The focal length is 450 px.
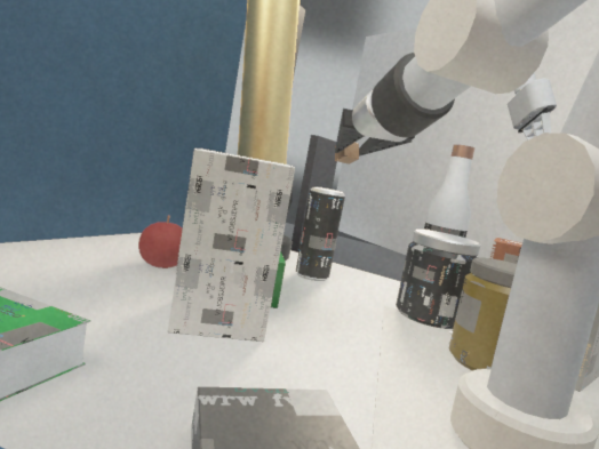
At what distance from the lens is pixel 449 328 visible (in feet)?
1.74

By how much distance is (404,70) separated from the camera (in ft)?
1.31

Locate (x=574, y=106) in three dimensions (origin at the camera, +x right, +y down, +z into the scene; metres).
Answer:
(0.170, -0.073, 0.268)

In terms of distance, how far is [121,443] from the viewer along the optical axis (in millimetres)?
245

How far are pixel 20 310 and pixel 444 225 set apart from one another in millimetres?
495

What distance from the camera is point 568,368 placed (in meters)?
0.27

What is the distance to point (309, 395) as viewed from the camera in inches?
10.83

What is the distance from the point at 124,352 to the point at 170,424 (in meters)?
0.10

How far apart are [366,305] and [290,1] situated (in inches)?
18.42

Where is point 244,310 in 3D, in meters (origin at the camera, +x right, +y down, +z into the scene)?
(-0.049, 0.077, 0.400)

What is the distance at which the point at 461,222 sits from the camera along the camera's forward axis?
23.93 inches

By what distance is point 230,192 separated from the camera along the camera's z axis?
1.252ft

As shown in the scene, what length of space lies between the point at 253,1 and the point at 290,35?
0.244 feet

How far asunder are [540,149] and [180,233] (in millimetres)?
432

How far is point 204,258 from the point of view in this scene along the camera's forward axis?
0.39m

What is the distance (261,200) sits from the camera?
386 millimetres

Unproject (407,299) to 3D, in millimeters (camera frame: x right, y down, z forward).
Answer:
(133, 93, 541)
